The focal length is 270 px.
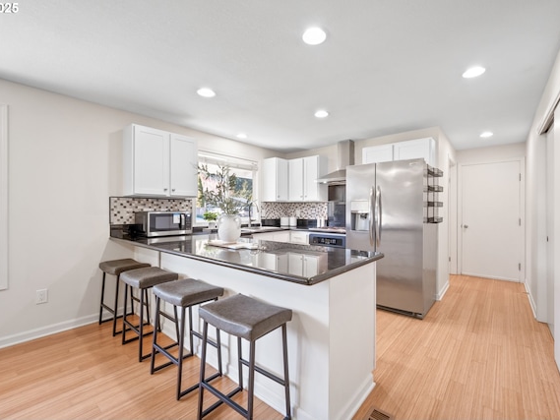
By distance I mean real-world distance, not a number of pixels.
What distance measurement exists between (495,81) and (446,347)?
242 centimetres

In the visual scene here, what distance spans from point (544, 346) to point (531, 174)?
2.01 meters

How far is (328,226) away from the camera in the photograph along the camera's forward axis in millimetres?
4787

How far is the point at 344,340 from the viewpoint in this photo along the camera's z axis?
1.58 meters

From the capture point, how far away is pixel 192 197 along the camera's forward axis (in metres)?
3.66

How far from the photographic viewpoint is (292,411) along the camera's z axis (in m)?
1.58

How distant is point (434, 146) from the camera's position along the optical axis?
3.49 metres

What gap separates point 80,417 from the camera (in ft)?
5.45

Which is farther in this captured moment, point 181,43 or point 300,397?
point 181,43

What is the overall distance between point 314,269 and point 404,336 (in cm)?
181

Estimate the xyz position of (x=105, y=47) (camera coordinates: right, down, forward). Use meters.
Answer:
(-1.24, -1.16, 1.97)

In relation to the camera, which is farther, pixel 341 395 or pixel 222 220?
pixel 222 220

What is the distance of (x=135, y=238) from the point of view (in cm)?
298

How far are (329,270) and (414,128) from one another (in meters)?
3.11

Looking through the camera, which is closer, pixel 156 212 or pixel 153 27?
pixel 153 27

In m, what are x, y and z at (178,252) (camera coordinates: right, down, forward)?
(-0.76, 0.32, 2.05)

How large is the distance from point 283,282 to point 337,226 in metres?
3.10

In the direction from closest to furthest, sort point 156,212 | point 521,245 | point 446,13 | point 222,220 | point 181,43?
point 446,13 < point 181,43 < point 222,220 < point 156,212 < point 521,245

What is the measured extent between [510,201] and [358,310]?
447 centimetres

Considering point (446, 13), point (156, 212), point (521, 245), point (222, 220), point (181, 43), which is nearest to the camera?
point (446, 13)

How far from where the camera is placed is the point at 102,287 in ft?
9.62

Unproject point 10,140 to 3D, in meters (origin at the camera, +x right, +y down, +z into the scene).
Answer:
(-2.44, -0.63, 2.53)

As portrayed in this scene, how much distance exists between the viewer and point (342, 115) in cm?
327
